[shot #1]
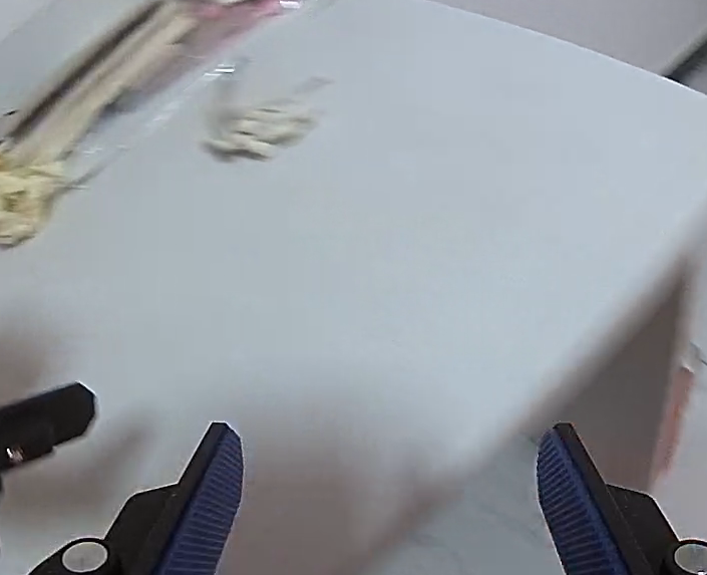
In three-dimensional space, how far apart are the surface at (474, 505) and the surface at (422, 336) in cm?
Looks like 74.5 centimetres.
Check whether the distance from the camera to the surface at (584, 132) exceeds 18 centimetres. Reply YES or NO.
YES.
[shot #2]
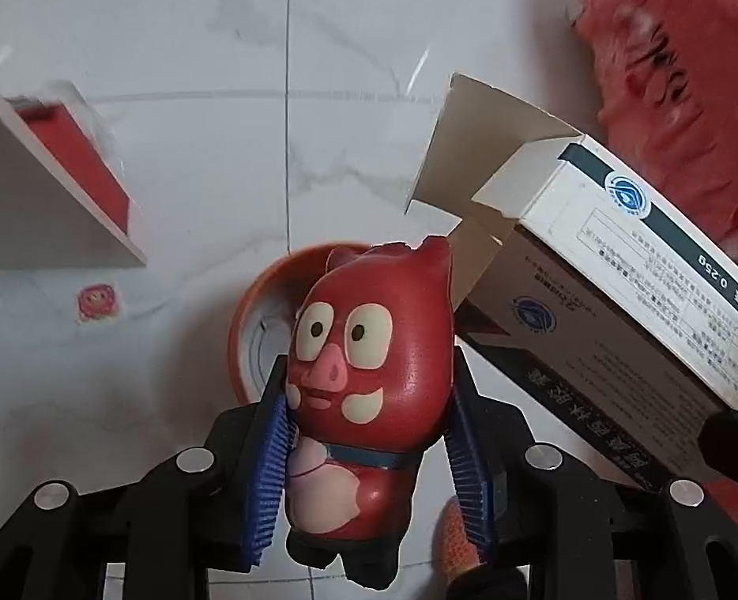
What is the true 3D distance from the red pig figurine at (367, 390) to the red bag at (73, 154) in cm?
Looks like 48.3 centimetres.
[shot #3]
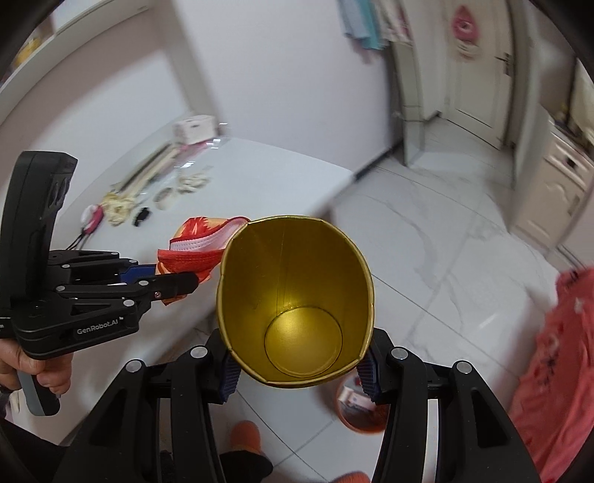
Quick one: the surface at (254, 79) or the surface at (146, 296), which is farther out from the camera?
That's the surface at (254, 79).
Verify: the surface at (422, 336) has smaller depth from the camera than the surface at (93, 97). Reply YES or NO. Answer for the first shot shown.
YES.
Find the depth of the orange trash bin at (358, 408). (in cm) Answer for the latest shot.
The camera is 65.8 centimetres from the orange trash bin at (358, 408).
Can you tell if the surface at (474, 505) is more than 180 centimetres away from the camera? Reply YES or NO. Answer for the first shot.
NO.
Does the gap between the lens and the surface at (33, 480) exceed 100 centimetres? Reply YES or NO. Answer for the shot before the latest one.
NO.
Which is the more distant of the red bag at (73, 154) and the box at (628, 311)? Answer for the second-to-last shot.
The red bag is the more distant one.
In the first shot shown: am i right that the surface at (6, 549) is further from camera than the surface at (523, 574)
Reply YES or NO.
NO.
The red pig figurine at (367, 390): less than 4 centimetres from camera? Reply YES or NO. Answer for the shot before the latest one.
NO.
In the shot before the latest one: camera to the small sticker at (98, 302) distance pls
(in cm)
Roughly 64.4 centimetres.
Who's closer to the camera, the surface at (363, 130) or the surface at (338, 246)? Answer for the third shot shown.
I'd say the surface at (338, 246).
